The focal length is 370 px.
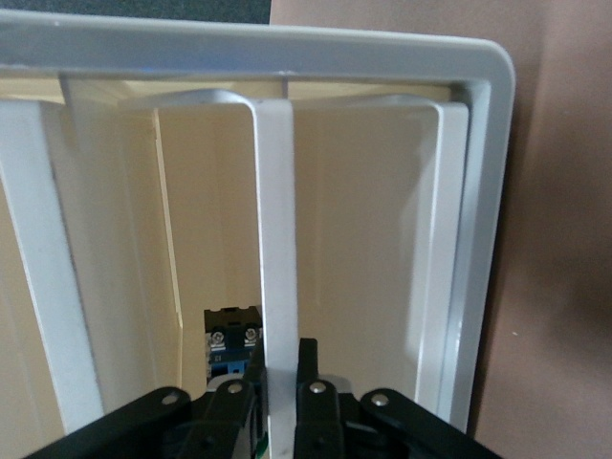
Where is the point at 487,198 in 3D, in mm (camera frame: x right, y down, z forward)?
(68, -13, 140)

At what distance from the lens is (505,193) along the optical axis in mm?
146

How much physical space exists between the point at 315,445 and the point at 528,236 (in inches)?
4.19

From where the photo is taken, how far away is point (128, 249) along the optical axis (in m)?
0.179

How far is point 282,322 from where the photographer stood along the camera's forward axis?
0.126m

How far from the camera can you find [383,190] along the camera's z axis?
194 millimetres

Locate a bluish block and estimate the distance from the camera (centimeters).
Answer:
(229, 336), 17.5 centimeters

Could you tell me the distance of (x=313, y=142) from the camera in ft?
0.927

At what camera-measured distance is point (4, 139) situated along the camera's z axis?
0.313ft

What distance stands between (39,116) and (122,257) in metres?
0.081

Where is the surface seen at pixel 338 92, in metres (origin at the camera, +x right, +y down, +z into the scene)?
(0.011, -0.050, 0.131)

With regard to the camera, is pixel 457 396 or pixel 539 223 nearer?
pixel 539 223

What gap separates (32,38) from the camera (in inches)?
3.51

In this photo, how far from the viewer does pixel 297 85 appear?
0.117 m

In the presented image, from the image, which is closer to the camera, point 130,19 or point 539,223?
point 130,19

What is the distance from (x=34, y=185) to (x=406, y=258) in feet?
0.472

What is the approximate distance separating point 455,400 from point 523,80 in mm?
132

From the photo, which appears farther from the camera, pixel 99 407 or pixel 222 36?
pixel 99 407
